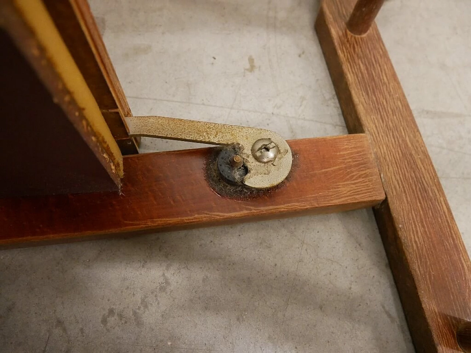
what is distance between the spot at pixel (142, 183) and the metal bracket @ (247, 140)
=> 1.7 in
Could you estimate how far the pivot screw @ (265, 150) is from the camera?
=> 7.2 in
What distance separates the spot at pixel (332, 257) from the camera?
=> 8.0 in
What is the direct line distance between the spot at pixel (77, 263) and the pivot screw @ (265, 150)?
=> 3.5 in
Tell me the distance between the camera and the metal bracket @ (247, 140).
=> 7.2 in
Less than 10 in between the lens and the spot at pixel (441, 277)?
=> yes
